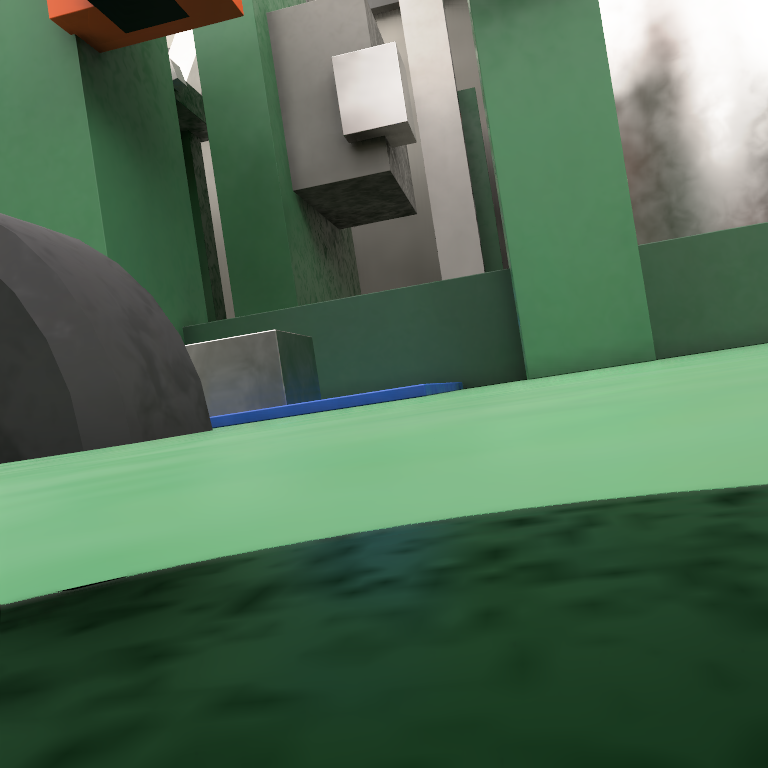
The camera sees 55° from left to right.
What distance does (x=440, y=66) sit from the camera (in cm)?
256.8

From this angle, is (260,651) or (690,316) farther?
(690,316)

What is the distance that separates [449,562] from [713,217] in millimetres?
1652

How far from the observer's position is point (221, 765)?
0.598ft

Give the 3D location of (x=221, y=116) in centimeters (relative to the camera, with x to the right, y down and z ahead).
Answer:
(-44.2, -72.8, 200.2)

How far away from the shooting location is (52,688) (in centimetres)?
26.1

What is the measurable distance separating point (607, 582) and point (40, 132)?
1.362 metres

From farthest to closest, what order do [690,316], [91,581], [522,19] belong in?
[690,316], [522,19], [91,581]

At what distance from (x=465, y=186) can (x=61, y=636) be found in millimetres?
2402

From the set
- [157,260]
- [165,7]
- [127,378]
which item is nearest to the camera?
[127,378]

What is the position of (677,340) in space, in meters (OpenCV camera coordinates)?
(0.549, -0.081, 1.376)

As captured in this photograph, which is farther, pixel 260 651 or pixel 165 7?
pixel 165 7

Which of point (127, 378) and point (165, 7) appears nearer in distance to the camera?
point (127, 378)

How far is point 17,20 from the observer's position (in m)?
1.331

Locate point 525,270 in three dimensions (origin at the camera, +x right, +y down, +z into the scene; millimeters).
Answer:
(230, -184, 1196)

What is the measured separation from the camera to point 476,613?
0.273 metres

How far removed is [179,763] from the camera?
0.187 m

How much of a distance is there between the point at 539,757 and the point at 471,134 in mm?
2725

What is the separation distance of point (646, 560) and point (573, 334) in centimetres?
90.7

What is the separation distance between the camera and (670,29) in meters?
1.772

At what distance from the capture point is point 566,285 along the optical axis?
1184 millimetres

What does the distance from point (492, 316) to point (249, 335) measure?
592mm

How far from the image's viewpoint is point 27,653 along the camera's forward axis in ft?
1.022
